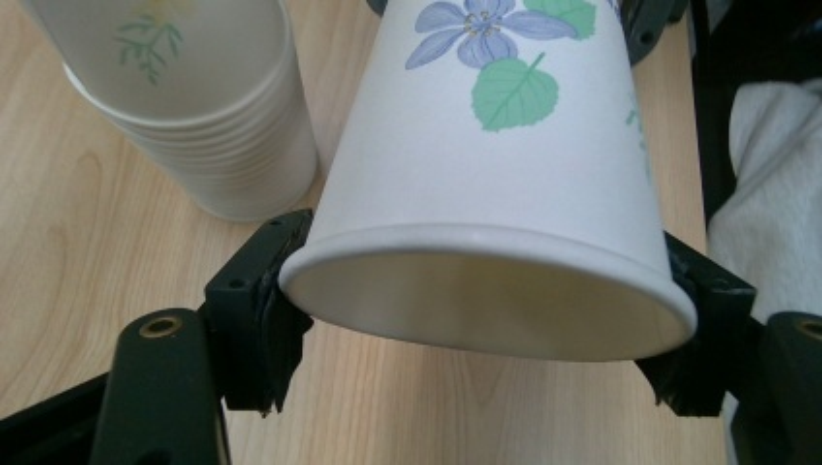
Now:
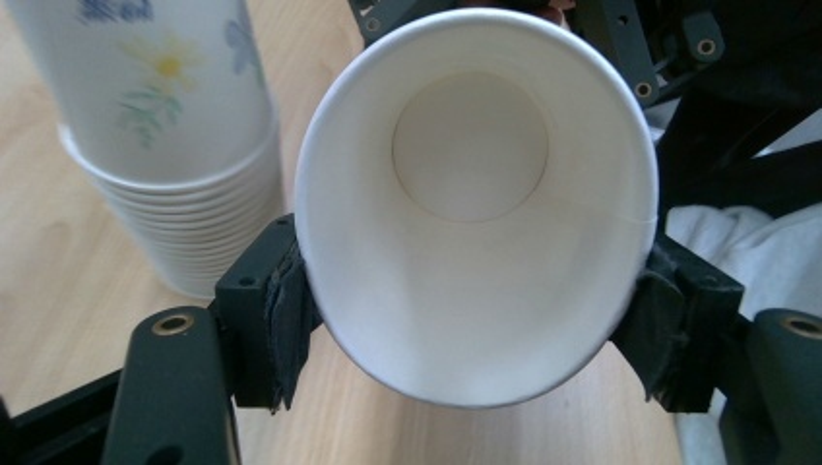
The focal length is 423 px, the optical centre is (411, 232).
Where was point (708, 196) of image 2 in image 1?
[787, 69]
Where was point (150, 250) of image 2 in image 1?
[181, 182]
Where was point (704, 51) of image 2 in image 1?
moved
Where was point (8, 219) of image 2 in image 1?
[41, 153]
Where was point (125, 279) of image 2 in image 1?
[164, 207]
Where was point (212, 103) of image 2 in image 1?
[215, 25]
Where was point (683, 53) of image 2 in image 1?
moved
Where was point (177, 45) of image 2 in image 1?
out of view
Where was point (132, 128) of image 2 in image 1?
[134, 64]
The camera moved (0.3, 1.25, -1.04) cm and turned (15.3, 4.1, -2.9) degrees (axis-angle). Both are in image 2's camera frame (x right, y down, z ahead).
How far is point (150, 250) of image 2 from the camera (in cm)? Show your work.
Same point in image 1: (181, 182)
Lens distortion: small
Corrected for the turn = (181, 182) rotated by (-15.3, -4.1, 2.9) degrees = (140, 283)
Shift in y = 283 - 250 = 33 px
Pixels from centre = 283 - 232 = 51 px
Depth = (focal length × move down - pixels from centre × move ahead) / shift = (423 × 1.25 - 51 × (-1.04)) / 33 = (528.75 - (-53.04)) / 33 = 581.79 / 33 = 17.6 cm
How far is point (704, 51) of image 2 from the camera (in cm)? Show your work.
Same point in image 1: it moved, so can't triangulate
Estimated depth ≈ 14.1 cm
